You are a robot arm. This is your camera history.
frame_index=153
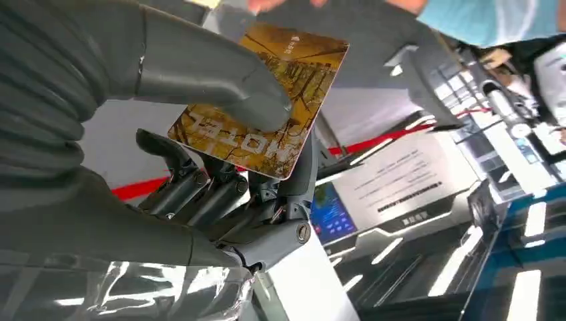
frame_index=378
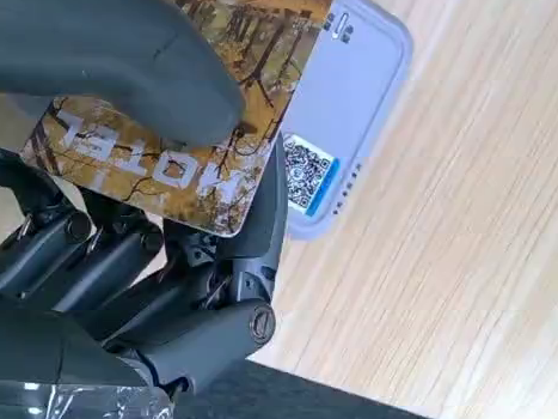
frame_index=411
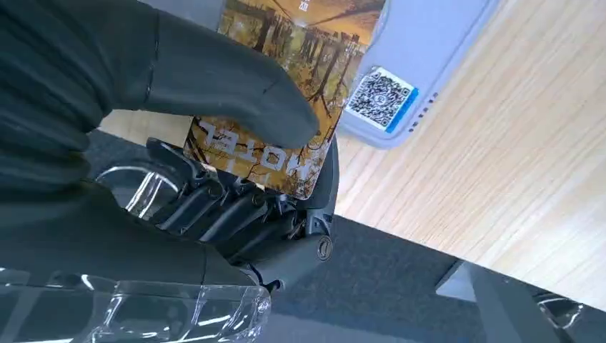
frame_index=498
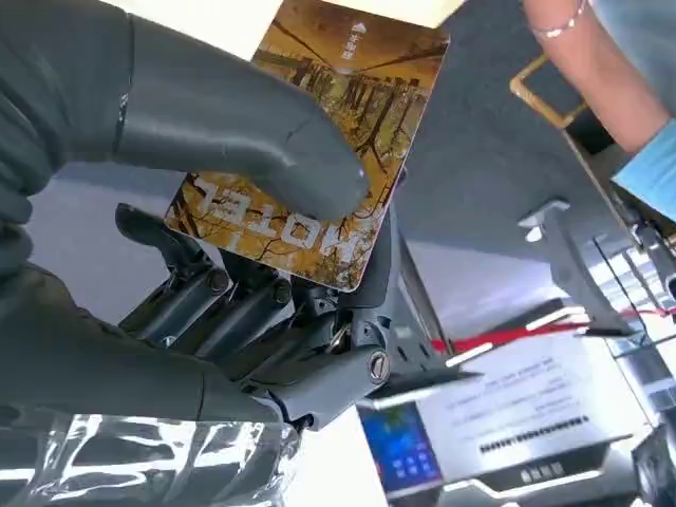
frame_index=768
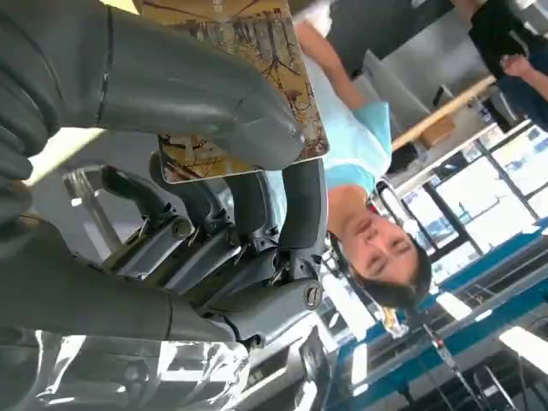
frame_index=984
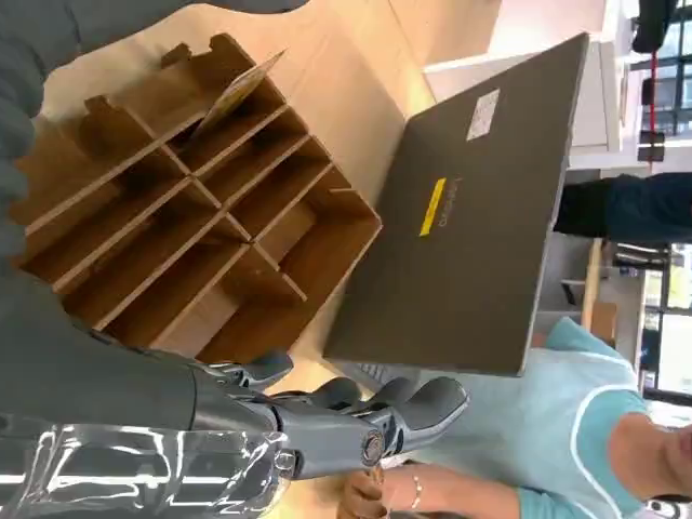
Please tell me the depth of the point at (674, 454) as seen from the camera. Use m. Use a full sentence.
The point at (674, 454) sits 0.74m from the camera.
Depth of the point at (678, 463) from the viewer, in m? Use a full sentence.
The photo places the point at (678, 463) at a depth of 0.73m.
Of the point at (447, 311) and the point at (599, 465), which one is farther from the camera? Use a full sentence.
Depth comparison of the point at (599, 465) and the point at (447, 311): the farther is the point at (599, 465).
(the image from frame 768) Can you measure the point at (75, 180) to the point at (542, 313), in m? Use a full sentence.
From the point at (75, 180) to the point at (542, 313) it is 4.67m.
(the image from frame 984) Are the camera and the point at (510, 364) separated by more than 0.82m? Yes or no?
no
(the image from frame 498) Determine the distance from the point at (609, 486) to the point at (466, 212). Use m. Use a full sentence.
The Euclidean distance from the point at (609, 486) to the point at (466, 212) measures 5.15m.
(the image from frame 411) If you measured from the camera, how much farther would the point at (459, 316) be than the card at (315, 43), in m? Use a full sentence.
The point at (459, 316) sits deeper in the scene than the card at (315, 43), by 1.42m.
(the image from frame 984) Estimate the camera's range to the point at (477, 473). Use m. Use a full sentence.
The point at (477, 473) is at a depth of 0.90m.
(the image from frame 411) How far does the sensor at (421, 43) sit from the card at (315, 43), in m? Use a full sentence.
The straight-line distance between the card at (315, 43) and the sensor at (421, 43) is 0.05m.
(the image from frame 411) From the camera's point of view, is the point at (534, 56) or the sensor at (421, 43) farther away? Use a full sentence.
Of the sensor at (421, 43) and the point at (534, 56), the camera is farther from the point at (534, 56).
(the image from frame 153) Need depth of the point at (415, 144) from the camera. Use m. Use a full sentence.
The scene depth at the point at (415, 144) is 6.59m.
